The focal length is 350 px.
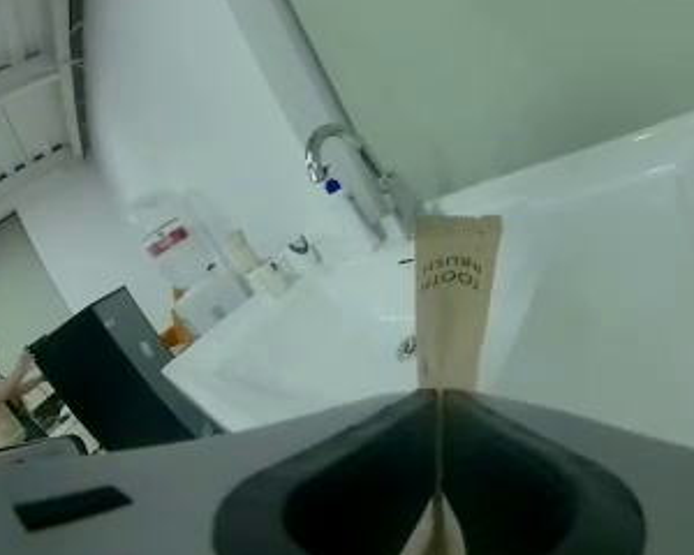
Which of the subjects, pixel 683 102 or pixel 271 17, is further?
pixel 271 17

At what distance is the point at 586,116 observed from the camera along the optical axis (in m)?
0.476

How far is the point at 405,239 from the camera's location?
685mm

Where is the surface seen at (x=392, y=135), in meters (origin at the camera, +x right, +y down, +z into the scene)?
(0.100, -0.351, 0.817)

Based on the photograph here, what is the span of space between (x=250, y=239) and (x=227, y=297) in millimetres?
445

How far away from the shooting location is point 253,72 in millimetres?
801

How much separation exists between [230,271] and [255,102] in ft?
3.252

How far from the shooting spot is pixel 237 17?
29.21 inches

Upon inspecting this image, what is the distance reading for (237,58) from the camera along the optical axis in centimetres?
81.6

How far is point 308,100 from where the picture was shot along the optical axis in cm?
84.3

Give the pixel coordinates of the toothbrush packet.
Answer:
(459, 280)

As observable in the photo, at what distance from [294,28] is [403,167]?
487 mm

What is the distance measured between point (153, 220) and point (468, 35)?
1.544 metres

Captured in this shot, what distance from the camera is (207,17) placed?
2.657 ft

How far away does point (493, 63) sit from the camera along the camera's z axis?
53.9 cm

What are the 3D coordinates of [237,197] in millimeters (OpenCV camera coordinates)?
(-398, -272, 1254)

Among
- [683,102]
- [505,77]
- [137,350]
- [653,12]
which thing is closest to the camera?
[653,12]

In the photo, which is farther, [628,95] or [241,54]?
[241,54]
